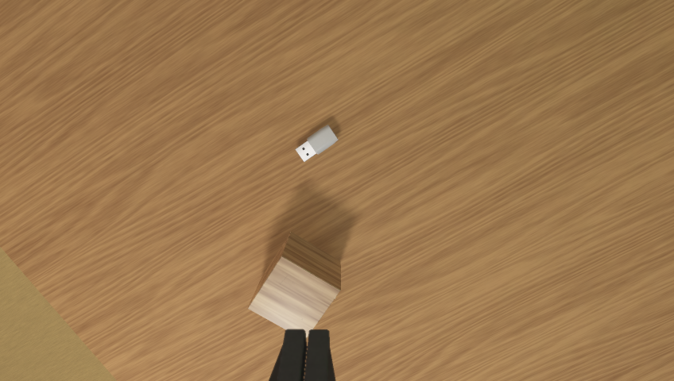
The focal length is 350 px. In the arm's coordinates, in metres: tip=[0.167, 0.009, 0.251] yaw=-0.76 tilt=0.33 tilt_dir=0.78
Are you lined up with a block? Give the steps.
Block: at (297, 286)
Spot straight below the gripper: (328, 189)
Offset right in the image ≈ -0.021 m
Offset up in the image ≈ -0.060 m
Image right, in the arm's axes = (cos(yaw), sin(yaw)) = (cos(-0.76), sin(-0.76)) = (0.725, -0.689)
Image up, in the arm's axes = (-sin(yaw), cos(yaw)) = (0.689, 0.725)
Move = offset right × image right + offset up × image up = -0.021 × (0.725, -0.689) + (-0.060) × (0.689, 0.725) = (-0.057, -0.029) m
New position = tip + move = (0.167, 0.009) + (-0.057, -0.029) = (0.110, -0.020) m
Distance to move = √((-0.057)² + (-0.029)²) = 0.064 m
Lined up (within 0.02 m)? 0.064 ≥ 0.02, so no
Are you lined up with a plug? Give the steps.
Plug: at (317, 143)
Spot straight below the gripper: (328, 189)
Offset right in the image ≈ -0.008 m
Offset up in the image ≈ 0.038 m
Image right, in the arm's axes = (cos(yaw), sin(yaw)) = (cos(-0.76), sin(-0.76)) = (0.725, -0.689)
Image up, in the arm's axes = (-sin(yaw), cos(yaw)) = (0.689, 0.725)
Move = offset right × image right + offset up × image up = -0.008 × (0.725, -0.689) + 0.038 × (0.689, 0.725) = (0.020, 0.033) m
New position = tip + move = (0.167, 0.009) + (0.020, 0.033) = (0.187, 0.042) m
Distance to move = √(0.020² + 0.033²) = 0.039 m
Lined up (within 0.02 m)? 0.039 ≥ 0.02, so no
